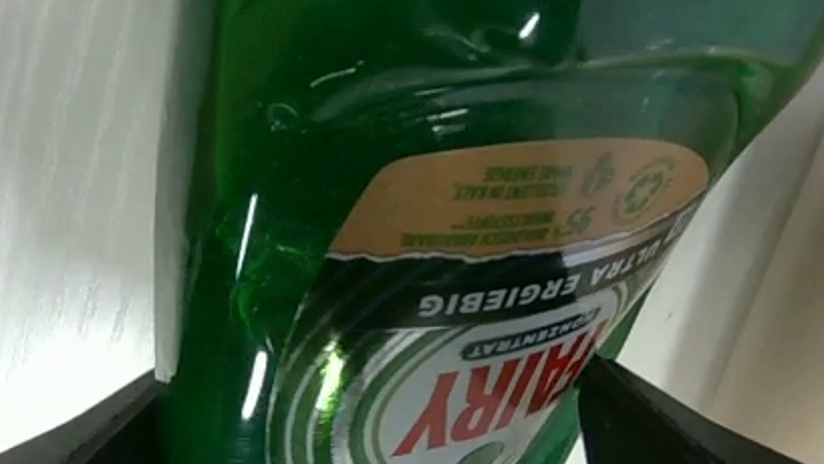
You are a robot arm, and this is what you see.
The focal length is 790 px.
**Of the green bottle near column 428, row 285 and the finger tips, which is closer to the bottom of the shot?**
the finger tips

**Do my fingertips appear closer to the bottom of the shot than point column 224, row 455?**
no

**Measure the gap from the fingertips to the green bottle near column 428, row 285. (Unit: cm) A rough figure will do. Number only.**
5

